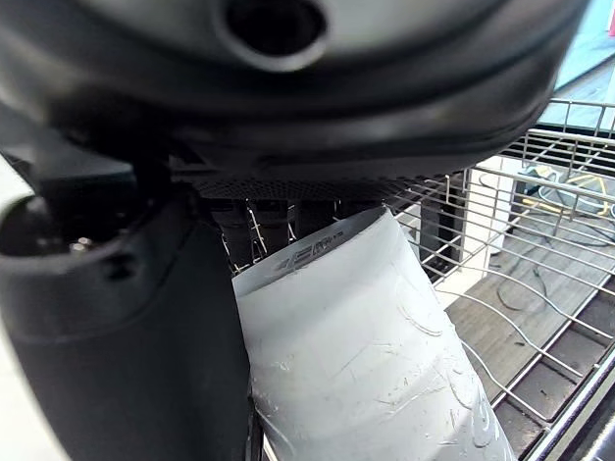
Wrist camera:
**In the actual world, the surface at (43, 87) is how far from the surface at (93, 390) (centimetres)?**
4.9 centimetres.

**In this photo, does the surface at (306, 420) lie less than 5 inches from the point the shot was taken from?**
Yep.

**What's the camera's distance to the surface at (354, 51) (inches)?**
1.9 inches.

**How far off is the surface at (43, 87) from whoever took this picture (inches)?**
1.8 inches.

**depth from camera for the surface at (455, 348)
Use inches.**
3.3 inches.

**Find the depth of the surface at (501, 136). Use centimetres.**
6.4 centimetres.

